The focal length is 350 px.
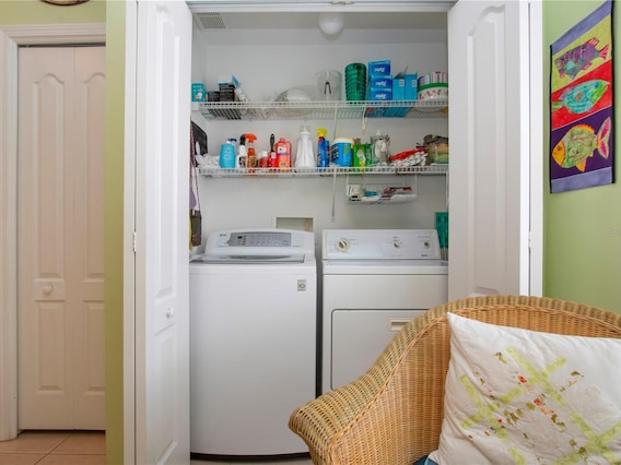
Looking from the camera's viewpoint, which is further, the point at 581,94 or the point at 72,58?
the point at 72,58

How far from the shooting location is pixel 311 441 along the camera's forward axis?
794mm

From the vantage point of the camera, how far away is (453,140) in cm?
164

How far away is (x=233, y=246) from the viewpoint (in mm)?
2041

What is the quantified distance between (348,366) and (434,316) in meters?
0.77

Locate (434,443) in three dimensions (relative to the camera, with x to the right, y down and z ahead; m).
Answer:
(0.36, 0.61, 1.03)

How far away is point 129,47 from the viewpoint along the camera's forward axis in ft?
3.66

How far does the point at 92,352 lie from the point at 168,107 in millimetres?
1450

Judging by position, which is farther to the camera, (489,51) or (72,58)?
(72,58)

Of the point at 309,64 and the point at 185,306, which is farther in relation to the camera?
the point at 309,64

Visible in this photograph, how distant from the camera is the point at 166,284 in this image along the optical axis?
1.35 m

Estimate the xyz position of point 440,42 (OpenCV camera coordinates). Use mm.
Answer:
(848, -1254, 2345)

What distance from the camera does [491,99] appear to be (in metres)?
1.36

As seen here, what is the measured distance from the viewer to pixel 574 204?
1.40 meters

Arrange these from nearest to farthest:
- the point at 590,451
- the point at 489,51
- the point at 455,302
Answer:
the point at 590,451 → the point at 455,302 → the point at 489,51

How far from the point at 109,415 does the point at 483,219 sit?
1.73 meters

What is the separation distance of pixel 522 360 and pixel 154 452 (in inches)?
48.5

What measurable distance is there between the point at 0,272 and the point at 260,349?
1495 mm

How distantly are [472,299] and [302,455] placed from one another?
1.22 meters

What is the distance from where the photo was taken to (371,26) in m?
2.24

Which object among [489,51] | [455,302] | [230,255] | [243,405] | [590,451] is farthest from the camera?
[230,255]

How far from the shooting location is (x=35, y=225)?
6.26ft

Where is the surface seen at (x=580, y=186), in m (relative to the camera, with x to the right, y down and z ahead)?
(1.00, -0.17, 1.35)
